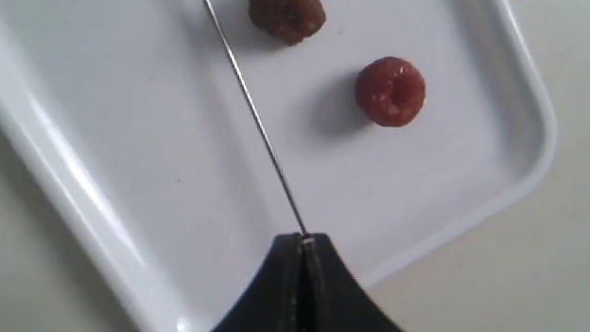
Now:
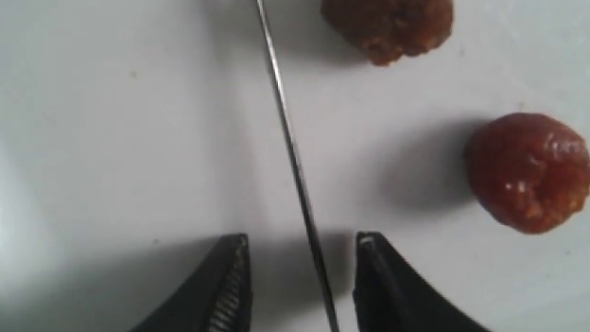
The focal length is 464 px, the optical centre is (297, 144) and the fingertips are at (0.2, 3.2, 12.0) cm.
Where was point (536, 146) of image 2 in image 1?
[385, 72]
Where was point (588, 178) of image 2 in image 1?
[421, 86]
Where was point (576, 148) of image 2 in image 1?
[406, 68]
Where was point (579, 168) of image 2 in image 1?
[412, 80]
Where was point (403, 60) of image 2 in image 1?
[304, 40]
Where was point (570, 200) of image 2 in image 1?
[415, 101]
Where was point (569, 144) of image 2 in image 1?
[402, 67]
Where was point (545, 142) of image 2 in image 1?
[389, 69]
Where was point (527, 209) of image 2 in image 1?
[388, 109]
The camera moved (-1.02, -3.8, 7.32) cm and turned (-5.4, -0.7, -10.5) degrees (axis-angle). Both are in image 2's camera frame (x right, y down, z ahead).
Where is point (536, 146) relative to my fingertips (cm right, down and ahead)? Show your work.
Match in image 1: (385, 72)
Lens distortion: small
With the camera's turn undone = (385, 72) rotated by (5.4, 0.7, 10.5) degrees = (408, 45)
Parallax in x = 408 - 536 = -128 px
Pixels from centre = 408 - 297 = 111 px
Depth = (focal length · move right - pixels from centre · move ahead) / parallax = (464 · (-1.02) - 111 · 7.32) / (-128) = (-473.28 - 812.52) / (-128) = -1285.8 / (-128) = 10.0 cm
Right of the camera = (x - centre x) · depth / focal length = (536 - 297) · 10.0 / 464 = 5.2 cm
Down from the camera = (y - centre y) · depth / focal length = (146 - 144) · 10.0 / 464 = 0.0 cm
From the fingertips = (right, down, depth) - fingertips = (5.2, 0.0, 10.0) - (0.2, 3.2, 12.0) = (5.0, -3.2, -2.0) cm
Between the fingers? no
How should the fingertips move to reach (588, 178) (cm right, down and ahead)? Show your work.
Match in image 1: (421, 86)
Lens distortion: small
With the camera's turn undone = (421, 86) rotated by (5.4, 0.7, 10.5) degrees = (442, 66)
Parallax in x = 442 - 588 = -146 px
Pixels from centre = 442 - 297 = 145 px
Depth = (focal length · move right - pixels from centre · move ahead) / parallax = (464 · (-1.02) - 145 · 7.32) / (-146) = (-473.28 - 1061.4) / (-146) = -1534.68 / (-146) = 10.5 cm
Right of the camera = (x - centre x) · depth / focal length = (588 - 297) · 10.5 / 464 = 6.6 cm
Down from the camera = (y - centre y) · depth / focal length = (178 - 144) · 10.5 / 464 = 0.8 cm
From the fingertips = (right, down, depth) - fingertips = (6.6, 0.8, 10.5) - (0.2, 3.2, 12.0) = (6.4, -2.4, -1.5) cm
Between the fingers? no
